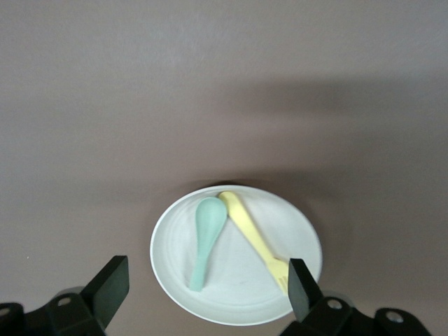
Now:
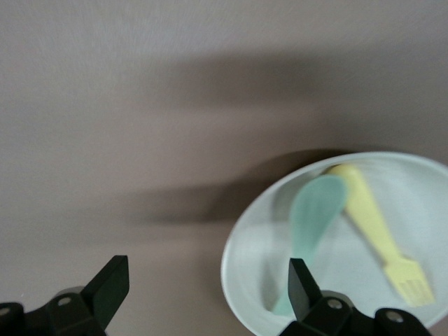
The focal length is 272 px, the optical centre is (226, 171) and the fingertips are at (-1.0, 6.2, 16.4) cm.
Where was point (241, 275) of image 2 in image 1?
[167, 258]
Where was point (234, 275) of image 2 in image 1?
[162, 258]
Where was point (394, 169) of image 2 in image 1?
[263, 198]
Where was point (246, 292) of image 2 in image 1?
[172, 272]
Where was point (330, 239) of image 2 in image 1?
[228, 241]
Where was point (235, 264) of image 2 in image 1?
[162, 249]
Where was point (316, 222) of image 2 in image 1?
[210, 226]
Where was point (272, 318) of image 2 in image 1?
[189, 292]
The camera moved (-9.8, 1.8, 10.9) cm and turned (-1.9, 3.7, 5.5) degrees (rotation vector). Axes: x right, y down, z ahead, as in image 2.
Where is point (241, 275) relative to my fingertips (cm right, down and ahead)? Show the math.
Same point in image 1: (167, 258)
Lens distortion: small
Corrected for the turn = (167, 258) rotated by (1.9, -3.7, -5.5) degrees = (157, 256)
Shift in x = 157 - 241 = -84 px
Pixels from centre = 157 - 226 = -69 px
Depth = (focal length * move right - pixels from centre * move ahead) / shift = (272 * (-9.8) - (-69) * 10.9) / (-84) = (-2665.6 - (-752.1)) / (-84) = -1913.5 / (-84) = 22.8 cm
Right of the camera = (x - centre x) * depth / focal length = (241 - 226) * 22.8 / 272 = 1.3 cm
Down from the camera = (y - centre y) * depth / focal length = (275 - 171) * 22.8 / 272 = 8.7 cm
From the fingertips = (right, down, depth) - fingertips = (1.3, 8.7, 22.8) - (-1.0, 6.2, 16.4) = (2.3, 2.5, 6.4) cm
Is that point where the fingertips would close? no
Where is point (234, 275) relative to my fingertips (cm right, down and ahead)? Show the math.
Same point in image 1: (162, 258)
Lens distortion: small
Corrected for the turn = (162, 258) rotated by (1.9, -3.7, -5.5) degrees = (152, 256)
Shift in x = 152 - 234 = -82 px
Pixels from centre = 152 - 226 = -74 px
Depth = (focal length * move right - pixels from centre * move ahead) / shift = (272 * (-9.8) - (-74) * 10.9) / (-82) = (-2665.6 - (-806.6)) / (-82) = -1859 / (-82) = 22.7 cm
Right of the camera = (x - centre x) * depth / focal length = (234 - 226) * 22.7 / 272 = 0.7 cm
Down from the camera = (y - centre y) * depth / focal length = (275 - 171) * 22.7 / 272 = 8.7 cm
From the fingertips = (right, down, depth) - fingertips = (0.7, 8.7, 22.7) - (-1.0, 6.2, 16.4) = (1.7, 2.5, 6.3) cm
Is that point where the fingertips would close? no
